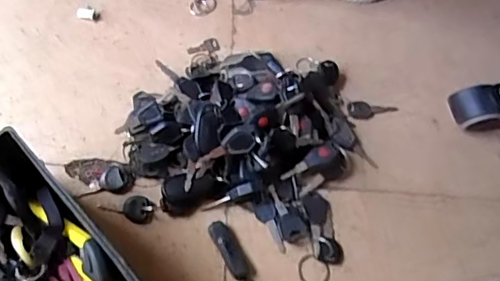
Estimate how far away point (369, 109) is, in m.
0.595
